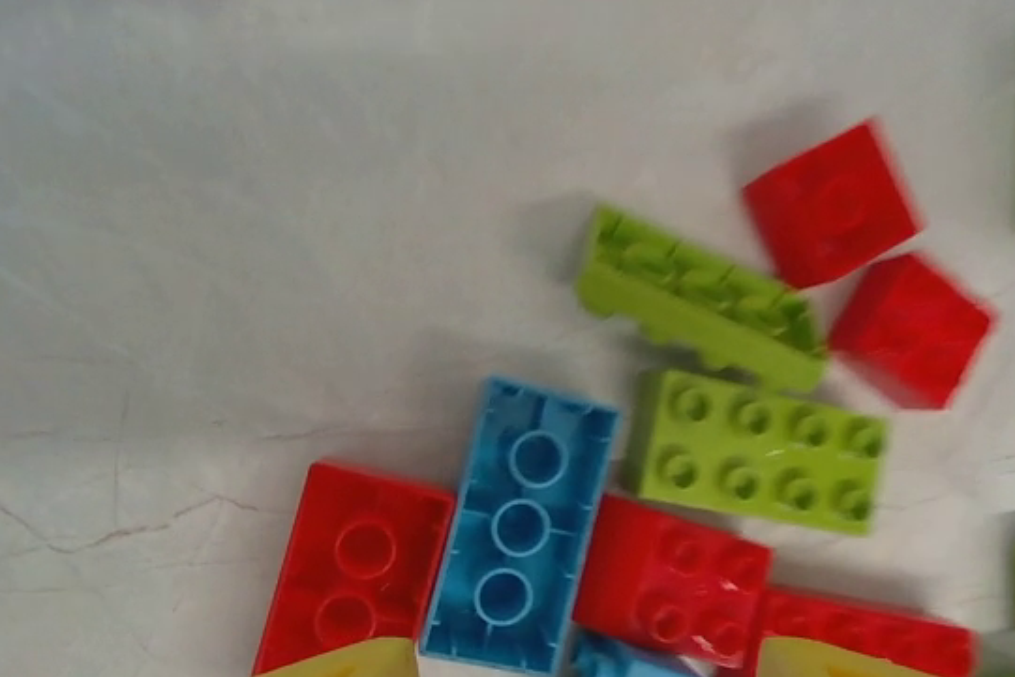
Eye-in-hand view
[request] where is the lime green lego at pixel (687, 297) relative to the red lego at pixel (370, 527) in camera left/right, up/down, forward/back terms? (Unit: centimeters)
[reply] right: 7.1; up: 5.3; forward: 1.9
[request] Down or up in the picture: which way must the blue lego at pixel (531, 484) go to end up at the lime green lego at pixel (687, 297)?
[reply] up
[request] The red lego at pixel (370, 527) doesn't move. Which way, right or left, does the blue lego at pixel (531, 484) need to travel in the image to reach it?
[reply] left
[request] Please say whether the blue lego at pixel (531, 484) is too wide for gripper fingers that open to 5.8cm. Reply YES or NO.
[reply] NO
